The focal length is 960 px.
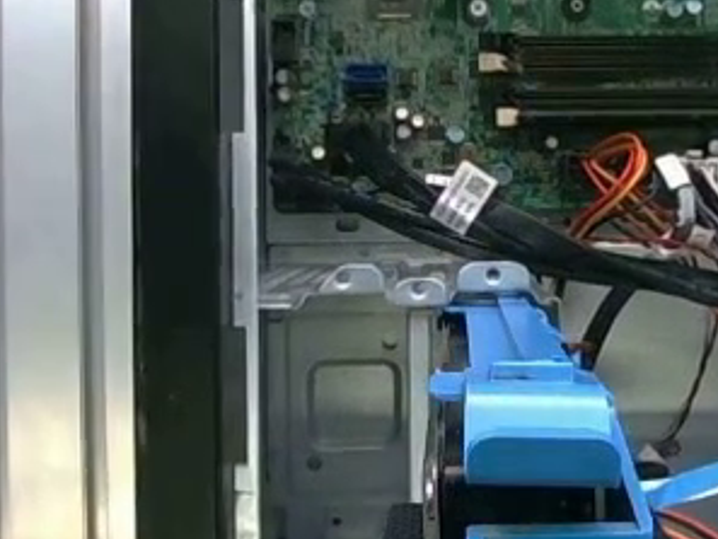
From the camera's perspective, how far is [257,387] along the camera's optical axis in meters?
0.230

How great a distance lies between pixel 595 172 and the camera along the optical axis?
13.01 inches

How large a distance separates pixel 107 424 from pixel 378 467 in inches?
4.37

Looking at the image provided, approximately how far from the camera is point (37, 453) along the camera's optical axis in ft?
1.343

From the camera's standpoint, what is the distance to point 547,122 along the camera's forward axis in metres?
0.351

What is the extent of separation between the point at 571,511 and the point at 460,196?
0.190 m

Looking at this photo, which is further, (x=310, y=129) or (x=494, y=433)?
(x=310, y=129)

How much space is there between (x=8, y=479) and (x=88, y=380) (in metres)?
0.052

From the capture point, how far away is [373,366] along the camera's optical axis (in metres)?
0.392

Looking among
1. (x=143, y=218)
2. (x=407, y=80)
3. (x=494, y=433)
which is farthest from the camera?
(x=407, y=80)

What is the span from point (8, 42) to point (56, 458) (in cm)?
17.0

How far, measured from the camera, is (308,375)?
39.4 centimetres

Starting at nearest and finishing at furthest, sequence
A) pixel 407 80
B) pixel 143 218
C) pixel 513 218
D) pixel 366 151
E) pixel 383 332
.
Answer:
pixel 143 218, pixel 513 218, pixel 366 151, pixel 407 80, pixel 383 332

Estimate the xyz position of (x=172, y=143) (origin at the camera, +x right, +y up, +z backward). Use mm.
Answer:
(-41, 28, -218)

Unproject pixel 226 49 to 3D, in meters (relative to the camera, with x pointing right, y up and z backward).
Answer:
(-0.030, 0.051, -0.220)

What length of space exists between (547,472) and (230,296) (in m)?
0.121

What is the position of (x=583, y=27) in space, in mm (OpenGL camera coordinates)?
(88, 94, -362)

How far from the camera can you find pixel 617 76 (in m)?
0.354

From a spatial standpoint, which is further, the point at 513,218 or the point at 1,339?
the point at 1,339

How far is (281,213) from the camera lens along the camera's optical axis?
0.384m

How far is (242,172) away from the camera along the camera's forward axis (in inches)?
8.83

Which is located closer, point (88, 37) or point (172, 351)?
point (172, 351)

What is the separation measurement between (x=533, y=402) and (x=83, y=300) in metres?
0.312
